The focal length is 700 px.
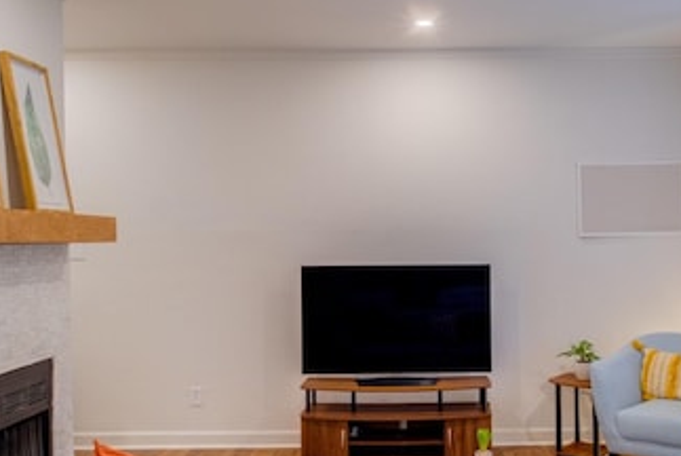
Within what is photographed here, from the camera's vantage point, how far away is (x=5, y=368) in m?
3.14

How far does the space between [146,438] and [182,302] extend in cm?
96

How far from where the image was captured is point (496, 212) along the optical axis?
473 centimetres

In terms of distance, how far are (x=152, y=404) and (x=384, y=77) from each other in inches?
108

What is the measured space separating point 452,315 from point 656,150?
184 centimetres

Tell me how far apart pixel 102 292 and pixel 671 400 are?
3.78 m

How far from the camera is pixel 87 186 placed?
5.06m

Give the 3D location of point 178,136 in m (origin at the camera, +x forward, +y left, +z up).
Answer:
(5.00, 1.08, 0.61)

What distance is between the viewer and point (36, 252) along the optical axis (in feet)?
11.3

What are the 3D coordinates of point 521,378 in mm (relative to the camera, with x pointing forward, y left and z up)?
(4656, -1262, -1048)

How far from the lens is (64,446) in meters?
3.59

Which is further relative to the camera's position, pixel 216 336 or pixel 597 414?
pixel 216 336

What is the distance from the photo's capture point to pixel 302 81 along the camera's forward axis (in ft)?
16.1

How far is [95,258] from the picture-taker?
198 inches

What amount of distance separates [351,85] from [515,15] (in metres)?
1.30

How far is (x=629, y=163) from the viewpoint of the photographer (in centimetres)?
465

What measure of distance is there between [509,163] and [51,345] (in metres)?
2.98

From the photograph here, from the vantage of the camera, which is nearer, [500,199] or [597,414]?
[597,414]

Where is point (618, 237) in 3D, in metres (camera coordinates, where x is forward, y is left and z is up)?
(4.63, -1.94, -0.06)

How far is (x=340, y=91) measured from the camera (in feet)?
16.0
